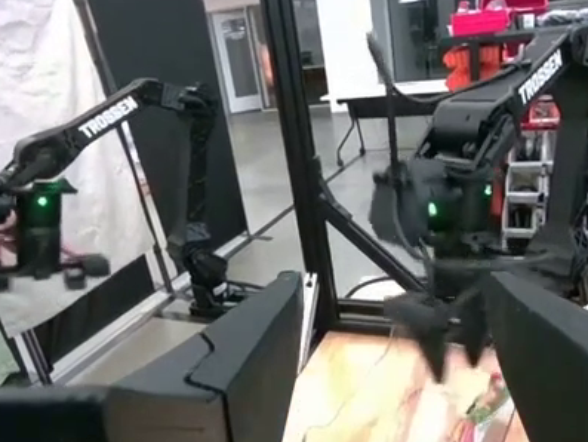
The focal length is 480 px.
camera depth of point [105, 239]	264.4 cm
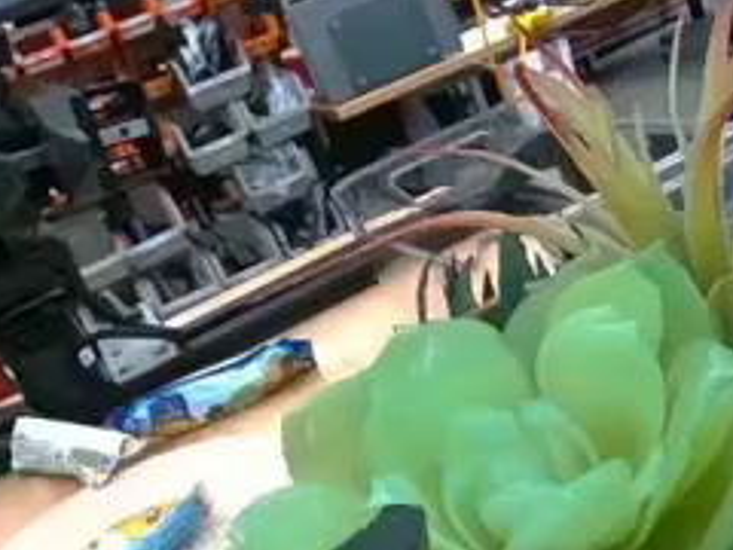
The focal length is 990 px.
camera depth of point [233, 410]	63.8 cm
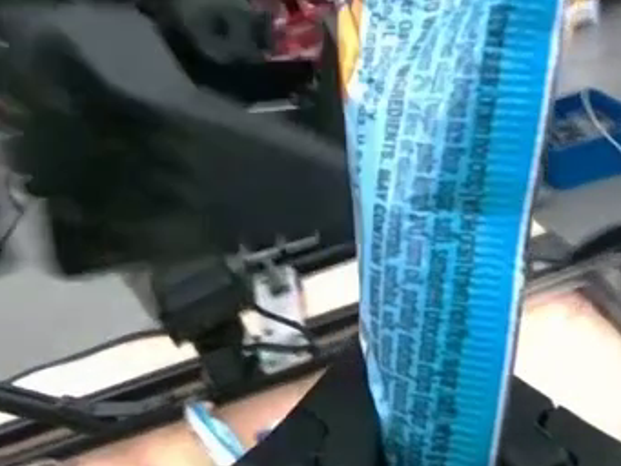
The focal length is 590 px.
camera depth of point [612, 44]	350.6 cm
